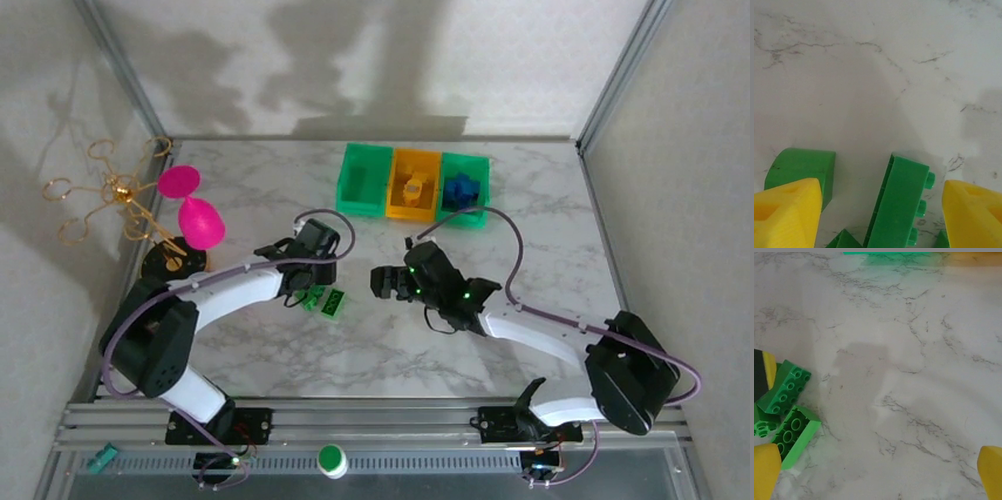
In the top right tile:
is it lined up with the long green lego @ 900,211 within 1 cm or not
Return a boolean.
False
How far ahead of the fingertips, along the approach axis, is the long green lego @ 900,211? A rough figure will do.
1 cm
